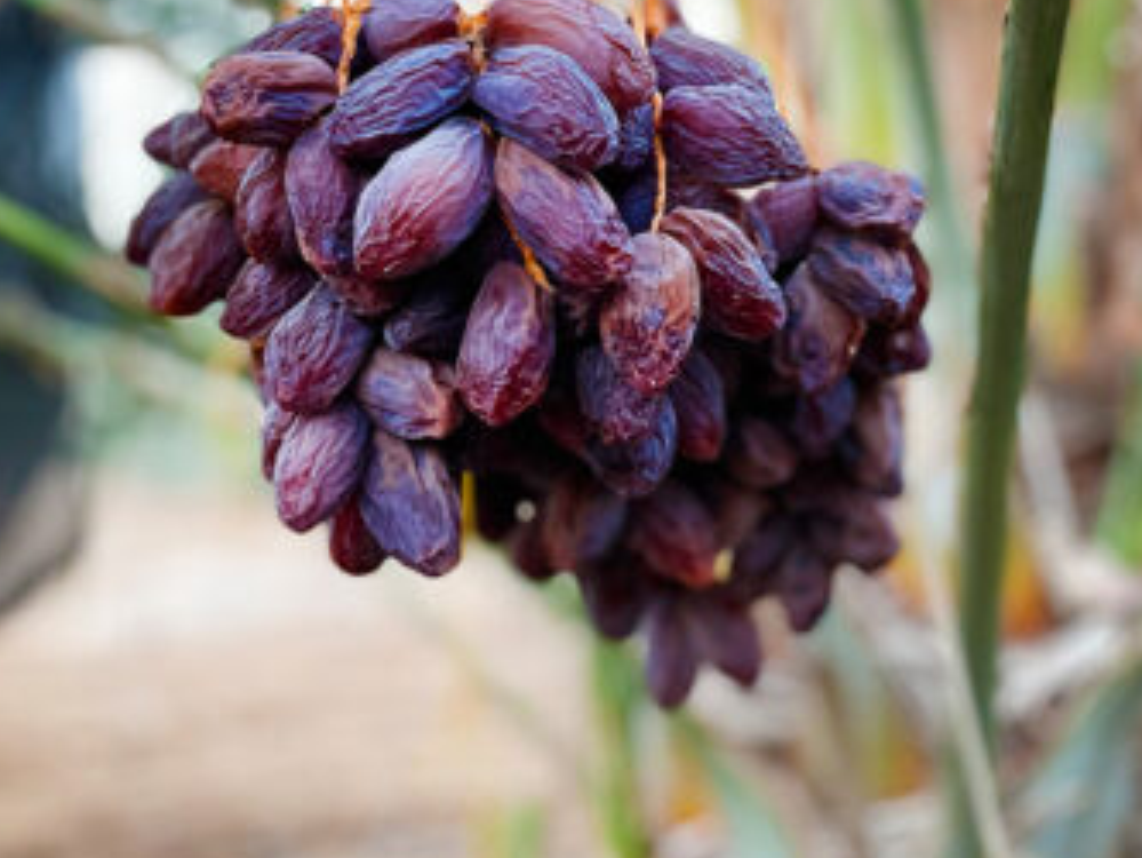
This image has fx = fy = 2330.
What depth does the camera see the brown date fruit @ (505, 344) at? A rough figure will do. Tell me briefly.
Answer:
Looks like 533 mm.
Please tell me the depth of pixel (567, 526) as seen from the camera. A rough figure will do. Tell me briefly.
Answer:
The depth is 619 mm.
Depth of pixel (797, 410) from the viewer? A rough figure will do. Tell me briefly.
Answer:
Around 622 mm.
What distance separates the cluster of dates from the camera? A rough figure will do. Tell me briefly.
Answer:
The depth is 552 mm.
Estimate the true distance between the cluster of dates @ (553, 310) and the brown date fruit @ (505, 344). A rough figure will do. Tell me briefly.
Answer:
I get 23 mm.
dist pixel (416, 228) to pixel (375, 403)? A rough figure will do. Tell me briefly.
Answer:
Roughly 47 mm in a straight line.
How far is pixel (416, 228) from me, looking through this camera? A rough figure will do. Tell me briefly.
Answer:
About 536 mm.
Q: distance between pixel (567, 526) and pixel (797, 410)? A rough figure will do. Tell me briefly.
Answer:
Straight line: 69 mm.
